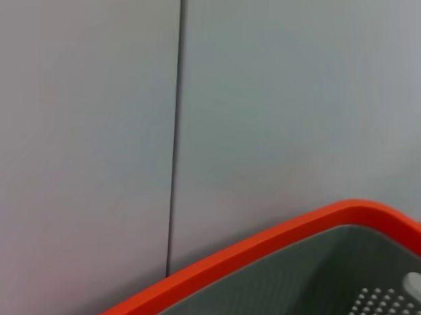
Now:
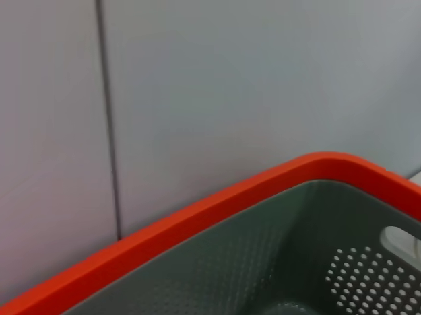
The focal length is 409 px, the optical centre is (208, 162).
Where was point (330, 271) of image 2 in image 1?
[354, 307]
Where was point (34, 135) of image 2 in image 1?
[114, 186]
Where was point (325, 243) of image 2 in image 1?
[351, 281]
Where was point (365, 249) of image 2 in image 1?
[389, 290]
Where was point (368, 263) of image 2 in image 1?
[391, 304]
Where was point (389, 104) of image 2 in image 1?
[418, 151]
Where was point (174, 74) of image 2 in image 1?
[229, 135]
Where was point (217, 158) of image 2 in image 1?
[257, 201]
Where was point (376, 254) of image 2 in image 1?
[398, 296]
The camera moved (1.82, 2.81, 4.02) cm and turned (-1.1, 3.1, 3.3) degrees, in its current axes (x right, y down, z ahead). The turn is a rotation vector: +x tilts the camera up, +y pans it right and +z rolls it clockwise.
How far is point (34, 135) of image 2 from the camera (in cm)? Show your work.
Same point in image 1: (114, 186)
Lens distortion: small
Without the rotation = (114, 186) rotated by (1.1, -3.1, -3.3) degrees = (92, 184)
Parallax in x = 92 − 34 = 58 px
Pixels from centre = 92 − 208 = -116 px
Depth = (focal length × move right − pixels from centre × move ahead) / parallax = (409 × 1.82 − (-116) × 4.02) / 58 = (744.38 − (-466.32)) / 58 = 1210.7 / 58 = 20.9 cm
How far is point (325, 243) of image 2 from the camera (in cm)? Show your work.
Same point in image 1: (351, 281)
Lens distortion: small
Without the rotation = (351, 281) rotated by (1.1, -3.1, -3.3) degrees = (332, 263)
Parallax in y = 263 − 243 = 20 px
Pixels from centre = 263 − 162 = 101 px
Depth = (focal length × move down − pixels from centre × move ahead) / parallax = (409 × 2.81 − 101 × 4.02) / 20 = (1149.29 − 406.02) / 20 = 743.27 / 20 = 37.2 cm
